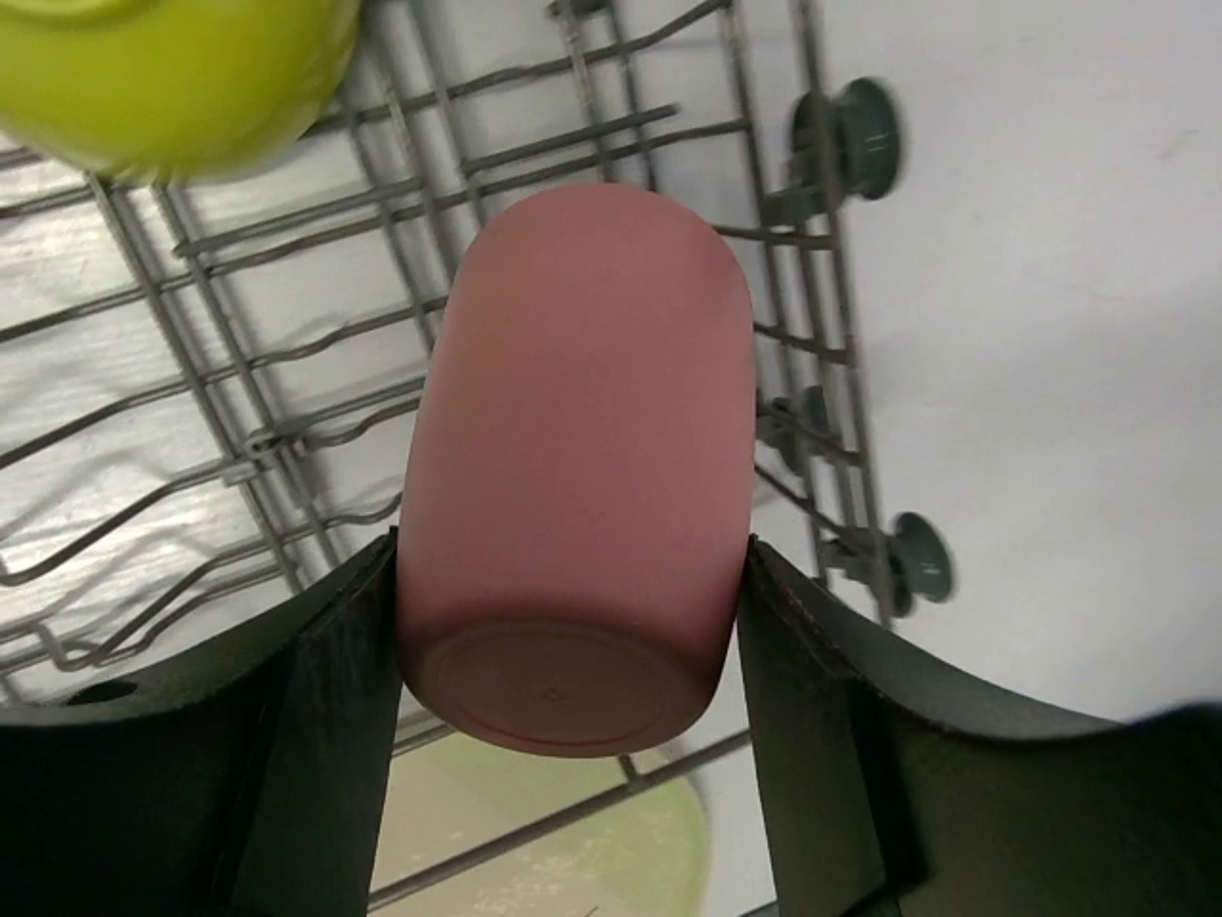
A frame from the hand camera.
- Which side of the image, right or left, is farther from the lime-green bowl at (138, 90)? Return JSON.
- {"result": "right"}
- Is the lime-green bowl at (138, 90) closer to the image's right edge than to its left edge? Return JSON.
- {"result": "no"}
